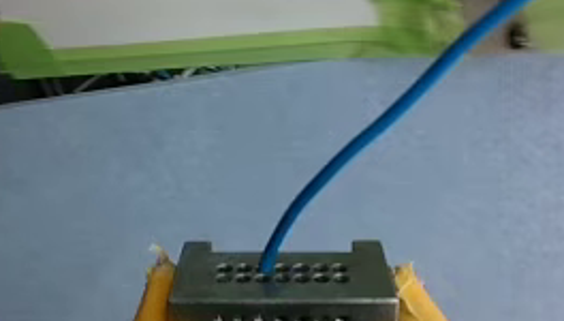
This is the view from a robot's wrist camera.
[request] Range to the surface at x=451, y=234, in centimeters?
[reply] That's 51.1 centimeters.
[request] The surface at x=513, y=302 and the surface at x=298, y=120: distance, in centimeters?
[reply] Approximately 25.9 centimeters.
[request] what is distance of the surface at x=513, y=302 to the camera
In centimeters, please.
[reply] Around 55.3 centimeters.
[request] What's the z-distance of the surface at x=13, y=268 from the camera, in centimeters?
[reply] I'd estimate 58.2 centimeters.
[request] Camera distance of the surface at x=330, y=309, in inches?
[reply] About 4.5 inches.
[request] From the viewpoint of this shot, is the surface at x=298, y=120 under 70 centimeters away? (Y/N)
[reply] Y
